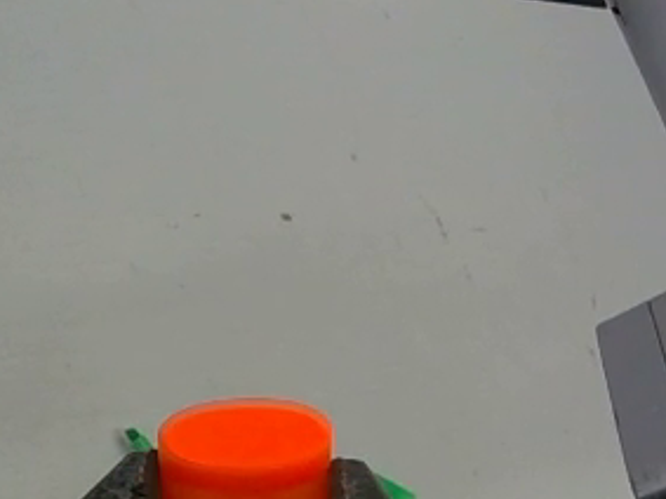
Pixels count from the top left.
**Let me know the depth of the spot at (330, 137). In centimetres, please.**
The camera is 58.0 cm from the spot at (330, 137).

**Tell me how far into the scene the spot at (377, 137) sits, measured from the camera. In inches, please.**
23.7 in, roughly.

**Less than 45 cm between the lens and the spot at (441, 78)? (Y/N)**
N

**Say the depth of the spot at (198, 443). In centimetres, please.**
13.1 cm from the camera.

